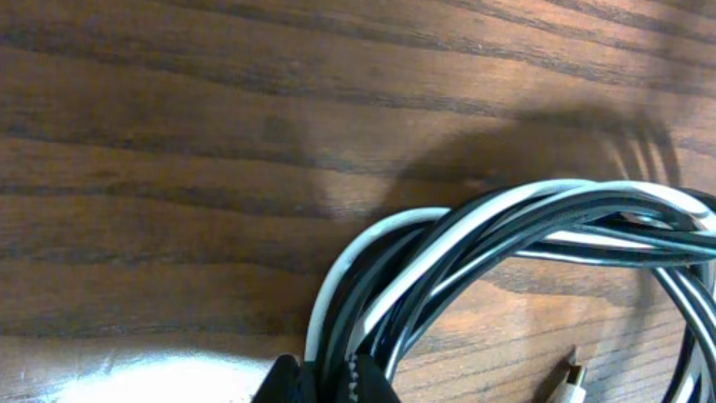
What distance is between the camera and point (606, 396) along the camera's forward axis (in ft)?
0.558

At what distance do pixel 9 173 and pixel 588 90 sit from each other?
0.125 meters

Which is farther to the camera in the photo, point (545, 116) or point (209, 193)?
point (545, 116)

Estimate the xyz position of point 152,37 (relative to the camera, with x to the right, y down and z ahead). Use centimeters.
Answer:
(-3.3, -2.6, 7.2)

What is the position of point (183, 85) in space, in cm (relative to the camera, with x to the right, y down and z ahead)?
(-2.9, -1.9, 7.6)

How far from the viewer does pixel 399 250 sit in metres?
0.098

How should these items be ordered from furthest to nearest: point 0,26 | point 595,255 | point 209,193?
point 595,255
point 209,193
point 0,26

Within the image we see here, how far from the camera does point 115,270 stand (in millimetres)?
79

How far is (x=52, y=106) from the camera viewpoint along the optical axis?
68 millimetres

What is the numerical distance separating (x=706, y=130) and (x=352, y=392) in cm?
13.9

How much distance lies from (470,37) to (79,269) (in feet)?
0.288

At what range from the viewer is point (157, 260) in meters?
0.082

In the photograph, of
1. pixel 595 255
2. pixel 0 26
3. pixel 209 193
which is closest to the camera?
pixel 0 26

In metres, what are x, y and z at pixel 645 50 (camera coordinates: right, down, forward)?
(0.074, -0.039, 0.125)

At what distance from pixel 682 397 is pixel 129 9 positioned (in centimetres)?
17.5

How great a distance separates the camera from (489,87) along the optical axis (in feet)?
0.346

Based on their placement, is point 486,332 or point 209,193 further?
point 486,332

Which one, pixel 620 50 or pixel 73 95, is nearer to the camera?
pixel 73 95

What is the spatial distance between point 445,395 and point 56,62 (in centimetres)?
12.0

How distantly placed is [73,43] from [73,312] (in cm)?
4.5

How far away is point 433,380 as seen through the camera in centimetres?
12.6

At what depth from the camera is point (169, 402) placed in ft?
0.299

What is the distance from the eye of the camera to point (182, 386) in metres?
0.092
